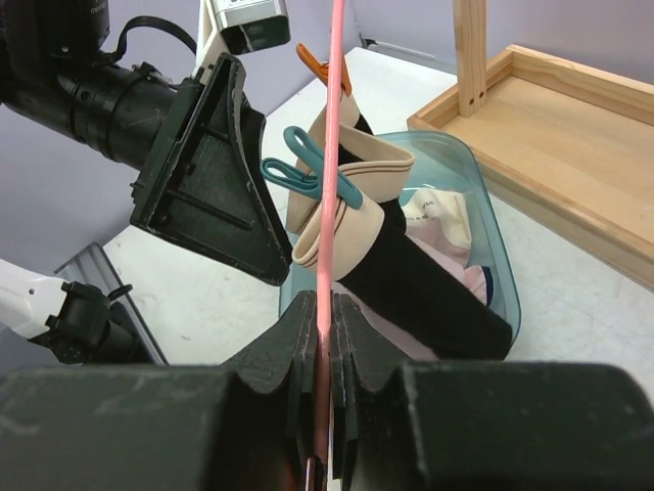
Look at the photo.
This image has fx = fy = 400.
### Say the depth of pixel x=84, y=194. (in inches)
Depth: 28.4 in.

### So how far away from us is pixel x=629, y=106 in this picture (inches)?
Around 21.9 in.

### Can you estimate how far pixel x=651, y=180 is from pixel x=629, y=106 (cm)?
Straight line: 12.6 cm.

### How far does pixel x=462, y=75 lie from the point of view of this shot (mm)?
It's about 614 mm away.

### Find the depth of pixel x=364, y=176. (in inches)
10.0 in from the camera.

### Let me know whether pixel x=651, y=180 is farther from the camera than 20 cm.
Yes

